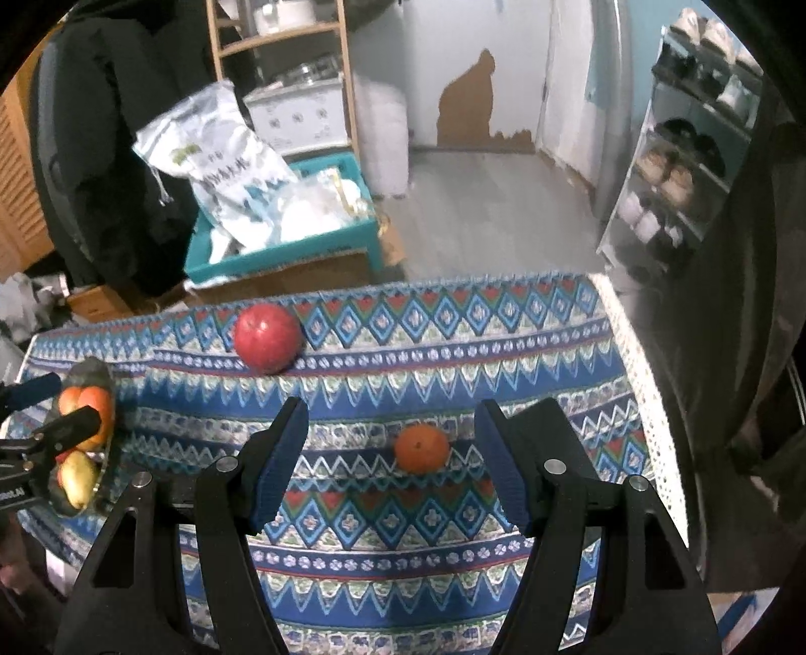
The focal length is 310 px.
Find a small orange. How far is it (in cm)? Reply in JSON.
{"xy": [421, 448], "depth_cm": 24.0}
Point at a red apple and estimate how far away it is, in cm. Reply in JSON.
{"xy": [266, 337], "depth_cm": 28.1}
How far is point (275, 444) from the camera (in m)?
0.079
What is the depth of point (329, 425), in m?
0.294
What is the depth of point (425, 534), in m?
0.227
